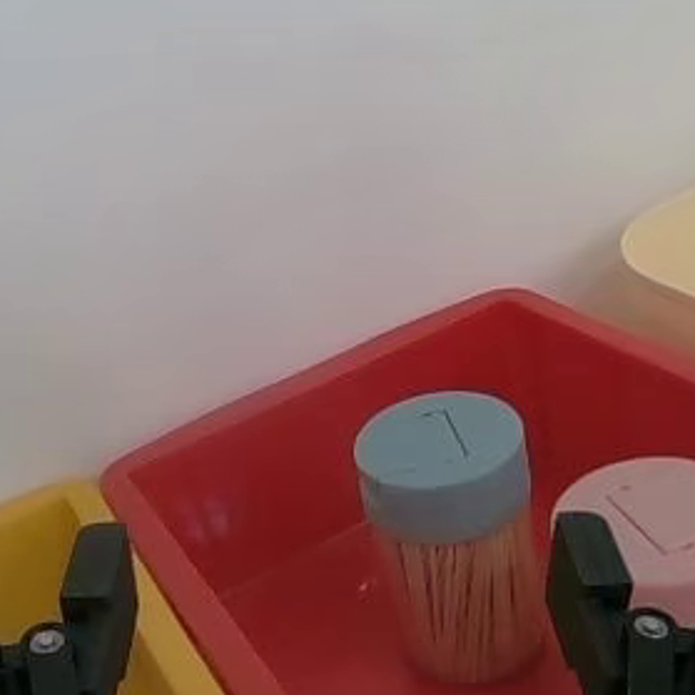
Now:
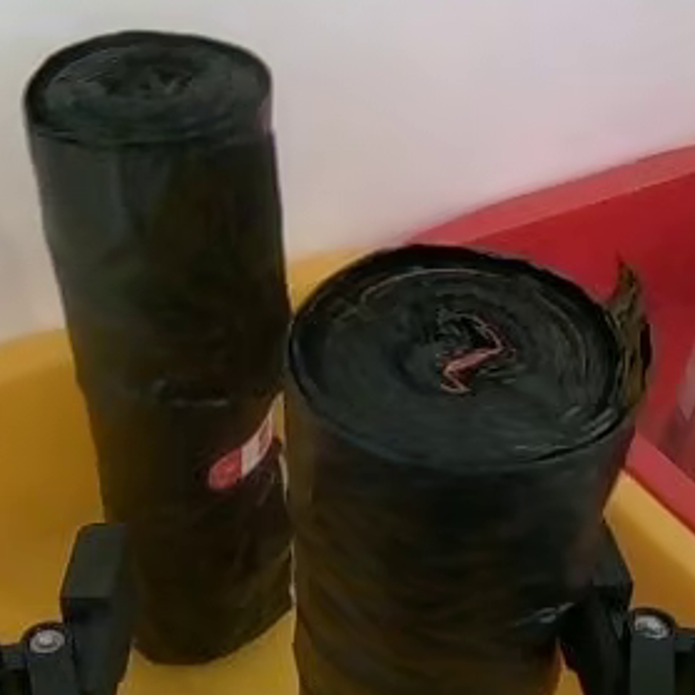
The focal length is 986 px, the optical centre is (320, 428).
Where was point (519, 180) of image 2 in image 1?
[246, 386]
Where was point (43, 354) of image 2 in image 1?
out of view
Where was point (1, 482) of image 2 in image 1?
out of view
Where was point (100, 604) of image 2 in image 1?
on the gripper
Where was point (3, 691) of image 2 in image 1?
on the gripper
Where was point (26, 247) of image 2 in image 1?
out of view
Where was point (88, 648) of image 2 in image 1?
on the gripper
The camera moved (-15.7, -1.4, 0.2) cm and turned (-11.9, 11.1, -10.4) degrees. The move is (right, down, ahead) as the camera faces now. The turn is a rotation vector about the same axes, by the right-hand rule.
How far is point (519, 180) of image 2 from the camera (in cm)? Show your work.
Match in image 1: (246, 386)
Lens distortion: small
With the camera's turn undone = (246, 386) rotated by (11.9, -11.1, 10.4) degrees = (72, 139)
Parallax in x = 72 - 519 = -447 px
Pixels from centre = 72 - 320 = -248 px
Depth = (focal length * move right - pixels from centre * move ahead) / parallax = (986 * (-15.7) - (-248) * 0.2) / (-447) = (-15480.2 - (-49.6)) / (-447) = -15430.6 / (-447) = 34.5 cm
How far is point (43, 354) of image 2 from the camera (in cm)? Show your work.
Match in image 1: out of view, so can't triangulate
Depth by eye ≈ 26.4 cm
